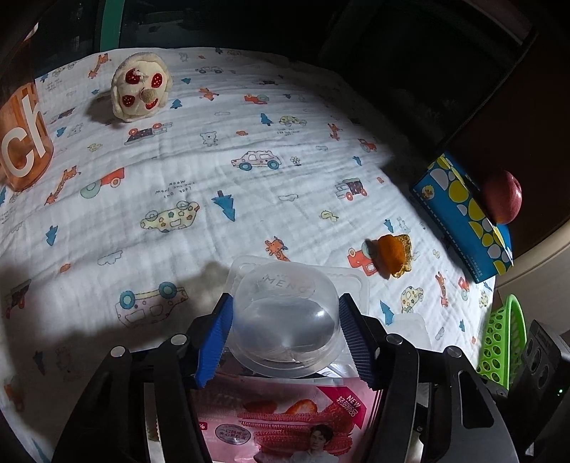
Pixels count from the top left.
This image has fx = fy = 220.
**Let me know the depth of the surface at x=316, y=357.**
10 cm

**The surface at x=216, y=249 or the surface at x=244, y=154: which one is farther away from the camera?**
the surface at x=244, y=154

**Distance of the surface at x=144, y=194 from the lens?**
16 cm

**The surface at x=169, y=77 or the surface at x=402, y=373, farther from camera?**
the surface at x=169, y=77

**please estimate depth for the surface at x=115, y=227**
14 cm

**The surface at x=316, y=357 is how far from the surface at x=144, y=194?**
18 cm

